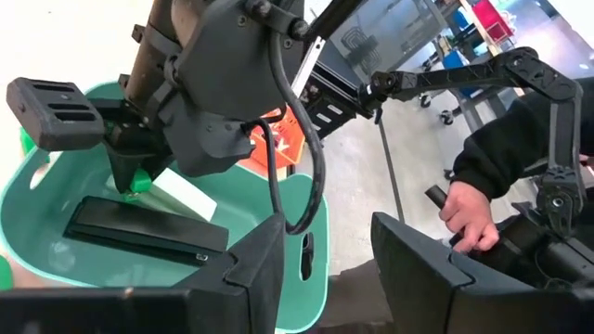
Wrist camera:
Camera's-eye view: which sideways move, left or right, would risk hitting the roll near [139, 181]?
Answer: left
Relative to the roll near [139, 181], is the camera's pointing error a leftward one?
Answer: no
Suppose the planner flips the frame vertically. Which side, left or right, holds the bin near [38, 213]?
Answer: left
